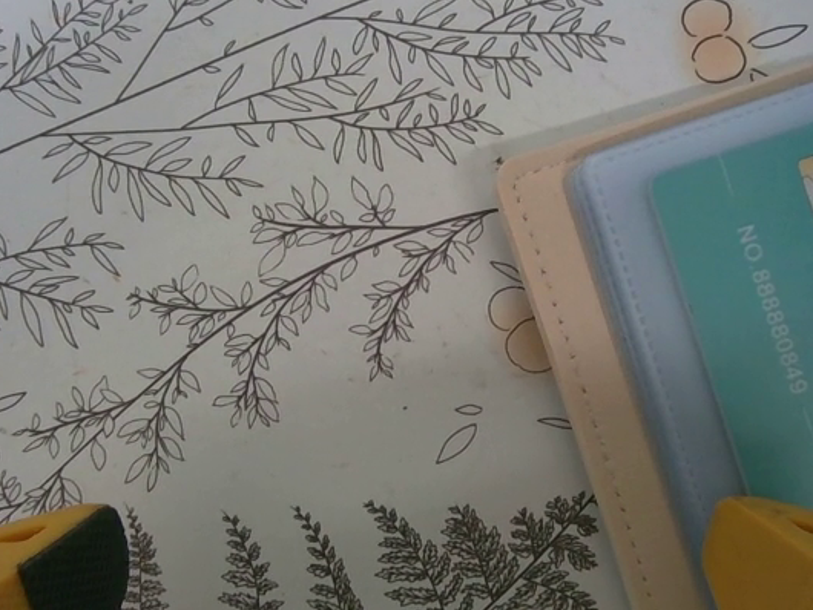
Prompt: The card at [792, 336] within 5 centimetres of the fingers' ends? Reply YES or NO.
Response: NO.

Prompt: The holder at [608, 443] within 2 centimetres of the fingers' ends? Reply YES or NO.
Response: NO.

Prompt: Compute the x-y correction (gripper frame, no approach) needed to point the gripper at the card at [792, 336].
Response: 6.1 centimetres to the right / 2.6 centimetres up.

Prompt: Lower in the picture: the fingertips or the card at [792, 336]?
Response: The fingertips.

